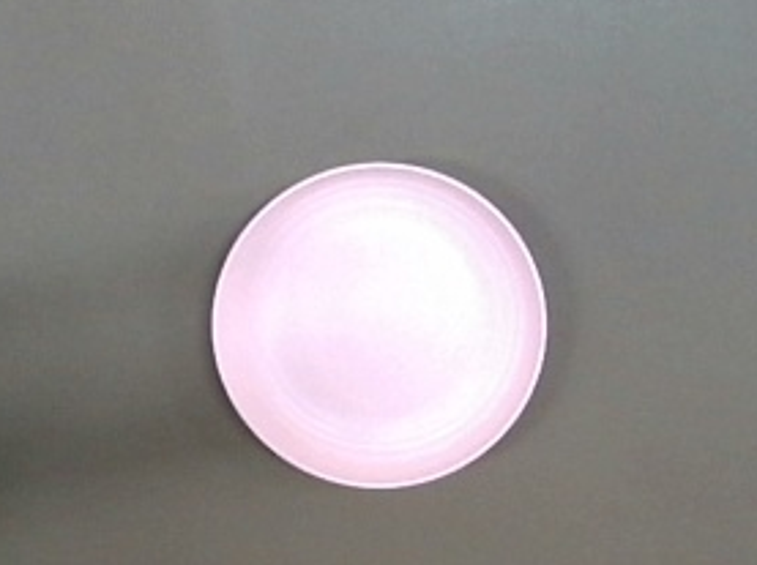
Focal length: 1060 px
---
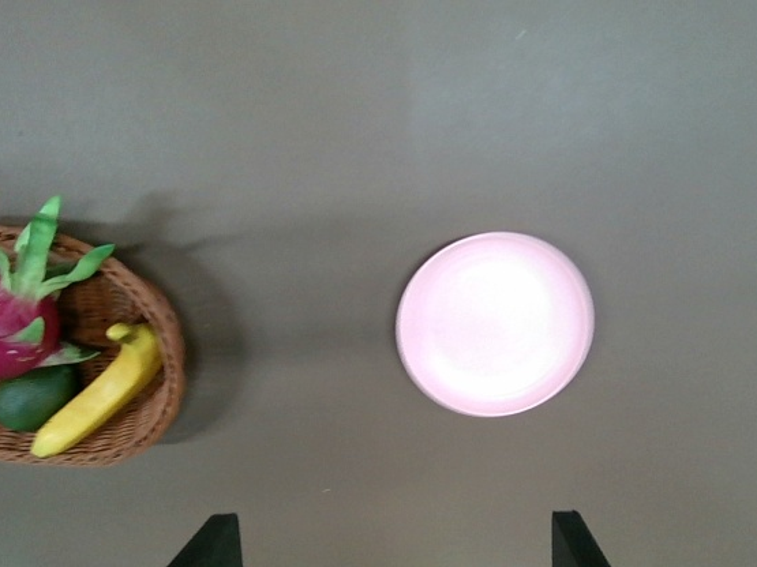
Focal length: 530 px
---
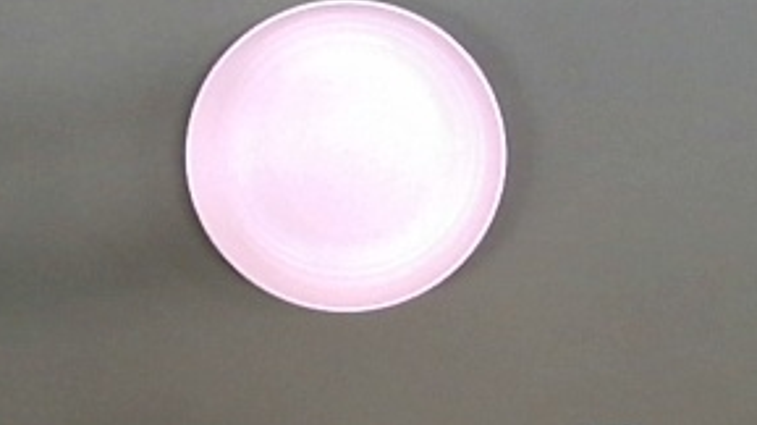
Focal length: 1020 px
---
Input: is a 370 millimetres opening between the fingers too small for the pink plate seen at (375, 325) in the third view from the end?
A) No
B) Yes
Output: A)
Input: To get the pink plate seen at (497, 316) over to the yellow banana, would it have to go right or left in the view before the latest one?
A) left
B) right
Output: A)
